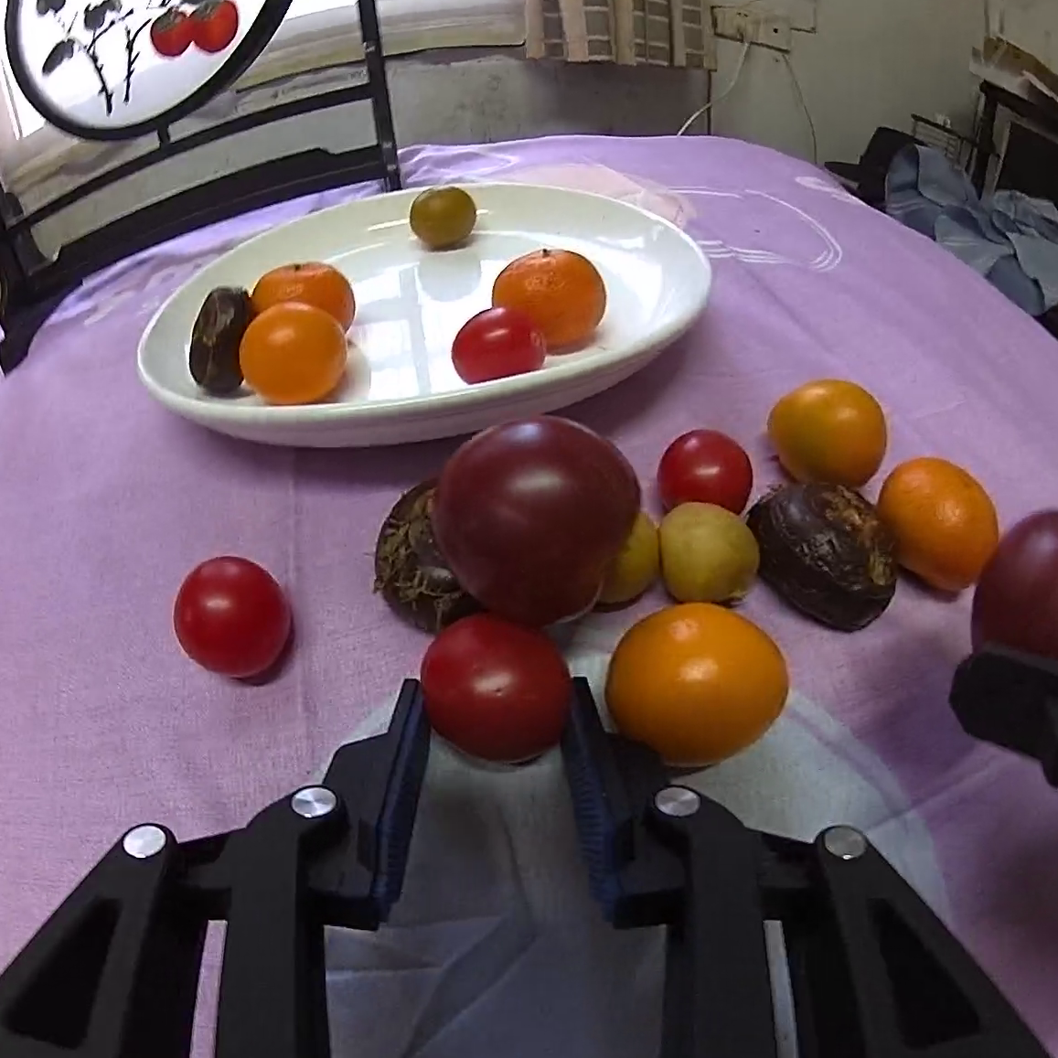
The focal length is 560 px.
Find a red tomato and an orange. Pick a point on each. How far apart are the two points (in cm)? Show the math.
Red tomato: at (495, 687), depth ≈ 10.5 cm
Orange: at (696, 685), depth ≈ 9.9 cm
Difference across the image ≈ 3.8 cm
Depth difference = 10.5 - 9.9 = 0.6 cm
Total distance = sqrt(difference across the image^2 + depth difference^2) = sqrt(3.8^2 + 0.6^2) = 3.8 cm
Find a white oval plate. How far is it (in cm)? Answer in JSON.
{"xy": [598, 380], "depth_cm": 16.0}
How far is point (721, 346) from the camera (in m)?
0.22
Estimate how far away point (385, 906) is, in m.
0.07
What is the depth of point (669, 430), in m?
0.19
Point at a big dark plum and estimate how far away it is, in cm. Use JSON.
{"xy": [536, 518], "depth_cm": 9.8}
